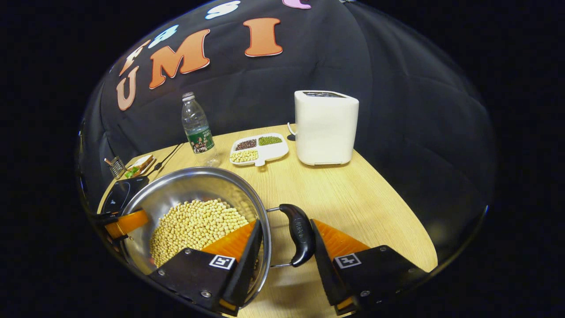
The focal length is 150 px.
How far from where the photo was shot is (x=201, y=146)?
0.281 meters

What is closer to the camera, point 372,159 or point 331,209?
point 331,209

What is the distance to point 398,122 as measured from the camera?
455 mm

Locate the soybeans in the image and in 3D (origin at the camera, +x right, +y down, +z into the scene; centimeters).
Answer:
[196, 225], at (-13.3, 11.0, 16.8)

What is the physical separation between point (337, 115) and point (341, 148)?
75 millimetres

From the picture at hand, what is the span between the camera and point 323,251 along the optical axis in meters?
0.084

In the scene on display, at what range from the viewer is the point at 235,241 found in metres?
0.099

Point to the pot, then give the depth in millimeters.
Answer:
(176, 190), 201 millimeters

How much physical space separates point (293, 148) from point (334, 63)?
525 mm

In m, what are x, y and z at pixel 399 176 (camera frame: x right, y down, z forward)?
(0.586, 0.076, 0.521)

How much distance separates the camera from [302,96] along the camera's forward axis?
0.242m

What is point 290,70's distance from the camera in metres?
0.479

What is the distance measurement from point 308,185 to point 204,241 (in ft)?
0.671

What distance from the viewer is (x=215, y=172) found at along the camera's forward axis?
0.198m

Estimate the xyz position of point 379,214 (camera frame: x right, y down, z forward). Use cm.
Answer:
(15.4, 9.4, 17.1)

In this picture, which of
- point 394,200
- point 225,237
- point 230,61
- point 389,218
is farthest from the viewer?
point 230,61

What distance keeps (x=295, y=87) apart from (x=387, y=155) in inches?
22.91

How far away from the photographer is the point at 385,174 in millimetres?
610

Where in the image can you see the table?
[353,198]

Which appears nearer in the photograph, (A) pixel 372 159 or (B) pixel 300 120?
(B) pixel 300 120
